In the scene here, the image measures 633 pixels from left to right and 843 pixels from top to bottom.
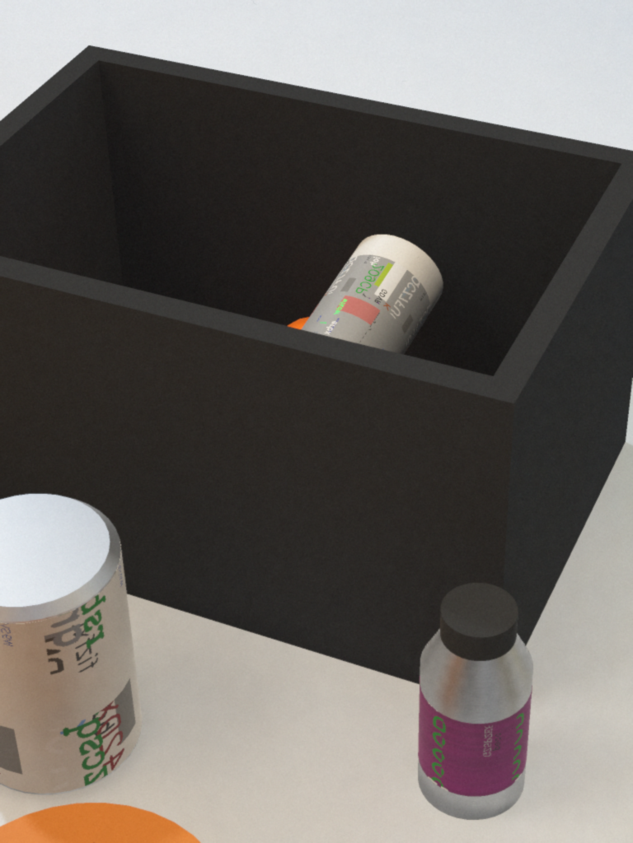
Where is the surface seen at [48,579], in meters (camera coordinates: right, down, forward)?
(-0.104, 0.062, 0.688)

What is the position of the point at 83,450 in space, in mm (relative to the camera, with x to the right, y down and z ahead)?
(-104, 13, 791)

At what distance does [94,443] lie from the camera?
0.785 metres

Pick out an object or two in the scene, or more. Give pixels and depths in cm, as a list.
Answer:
- bottle (475, 705): 68.7 cm

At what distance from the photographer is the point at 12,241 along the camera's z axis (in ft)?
2.836

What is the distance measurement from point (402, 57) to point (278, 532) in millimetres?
584

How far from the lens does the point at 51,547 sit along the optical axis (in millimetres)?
703

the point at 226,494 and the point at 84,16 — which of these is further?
the point at 84,16

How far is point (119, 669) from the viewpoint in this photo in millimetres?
723

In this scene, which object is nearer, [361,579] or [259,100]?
[361,579]

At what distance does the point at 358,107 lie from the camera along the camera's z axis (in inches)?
33.64

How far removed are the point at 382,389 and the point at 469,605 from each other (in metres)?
0.091

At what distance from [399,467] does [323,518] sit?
0.052 metres

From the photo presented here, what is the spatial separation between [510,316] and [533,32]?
1.527 feet

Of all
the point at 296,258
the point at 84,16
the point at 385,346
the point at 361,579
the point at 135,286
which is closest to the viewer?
the point at 361,579

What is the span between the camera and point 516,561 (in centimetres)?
74.3

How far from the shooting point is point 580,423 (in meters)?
0.798

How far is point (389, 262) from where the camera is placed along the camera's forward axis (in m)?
0.845
